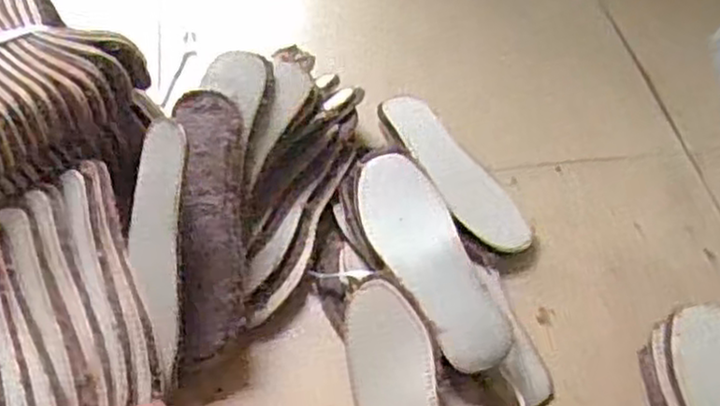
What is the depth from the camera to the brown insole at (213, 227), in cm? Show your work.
Edge pixels: (206, 90), (218, 353)
Real size across the view ≈ 23.6 cm
Size in pixels = √((218 − 206)² + (353 − 90)²) = 263 px
Focal length ≈ 740 px
Depth = focal length × real size / size in pixels = 740 × 23.6 / 263 = 66.4 cm
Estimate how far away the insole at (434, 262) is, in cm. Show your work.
Edge pixels: (371, 159), (490, 368)
Real size across the view ≈ 22.5 cm
Size in pixels = √((490 − 371)² + (368 − 159)²) = 241 px
Depth = focal length × real size / size in pixels = 740 × 22.5 / 241 = 69.1 cm
